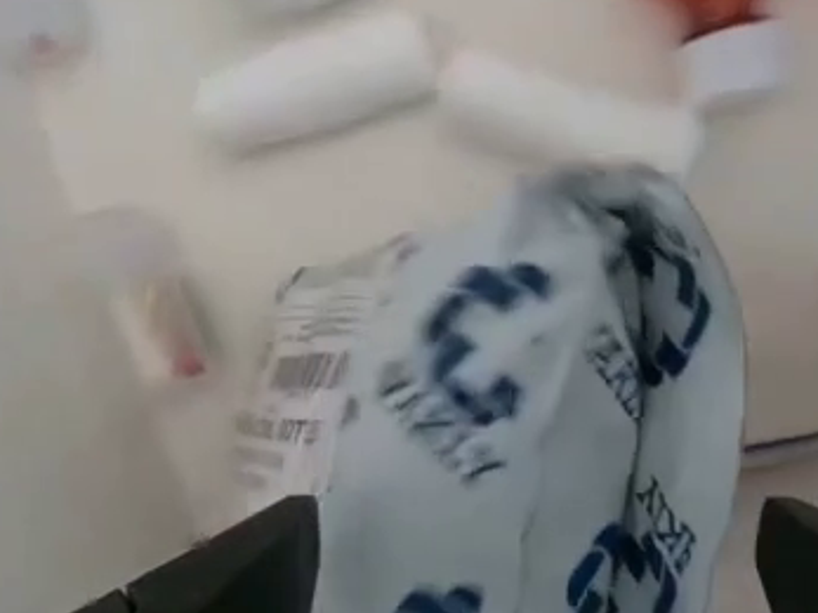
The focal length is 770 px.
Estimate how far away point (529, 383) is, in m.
0.107
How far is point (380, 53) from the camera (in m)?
0.235
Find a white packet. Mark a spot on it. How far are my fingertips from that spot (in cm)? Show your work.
Where the fingertips would meet: at (513, 529), depth: about 11.0 cm
White packet: at (390, 484), depth: about 11.2 cm
Ahead = object depth - fingertip depth = 11.2 - 11.0 = 0.2 cm
Right of the fingertips: about -1.8 cm
Down from the fingertips: about -0.6 cm
Total distance = sqrt(ahead^2 + right^2 + down^2) = sqrt(0.2^2 + (-1.8)^2 + (-0.6)^2) = 1.9 cm
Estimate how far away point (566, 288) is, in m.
0.107
